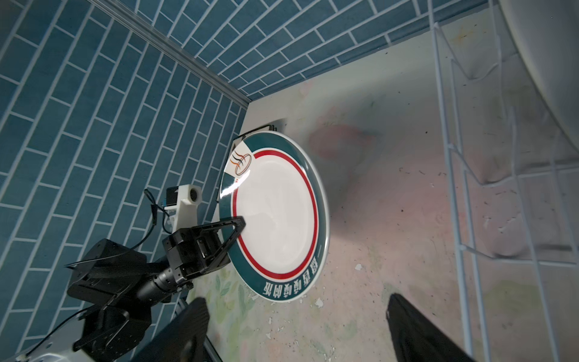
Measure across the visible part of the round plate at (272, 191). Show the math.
Physical size ≈ 19.4 cm
Edge pixels: (255, 133), (294, 298)
Size in pixels = √((294 − 255)² + (298 − 133)²) = 170 px
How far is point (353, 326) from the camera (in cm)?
30.9
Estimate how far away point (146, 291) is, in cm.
29.0
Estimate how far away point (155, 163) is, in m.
0.647
